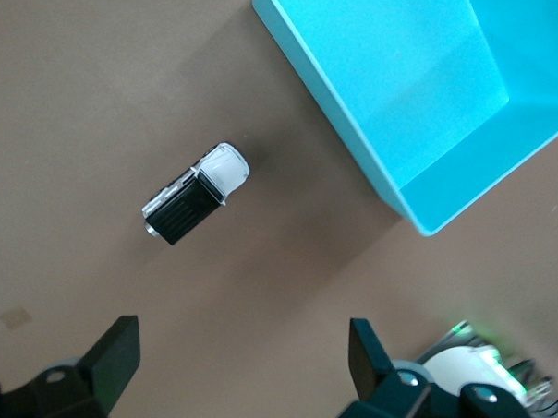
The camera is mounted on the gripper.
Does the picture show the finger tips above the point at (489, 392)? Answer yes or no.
Yes
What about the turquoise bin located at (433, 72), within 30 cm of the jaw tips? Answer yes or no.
No
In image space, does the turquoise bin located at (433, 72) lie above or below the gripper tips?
Above
